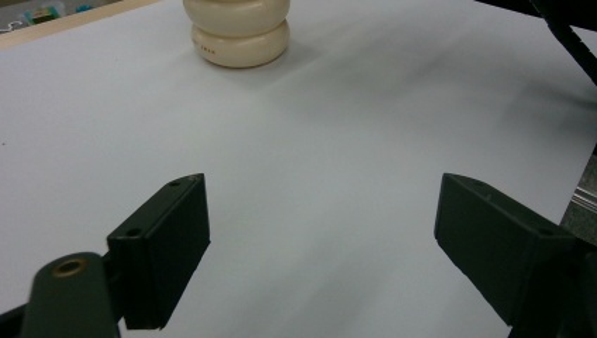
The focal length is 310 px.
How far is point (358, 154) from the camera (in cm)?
24.4
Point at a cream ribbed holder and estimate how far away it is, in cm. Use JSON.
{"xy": [240, 31], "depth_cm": 27.9}
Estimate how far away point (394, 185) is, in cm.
22.5
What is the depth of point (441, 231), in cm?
10.2
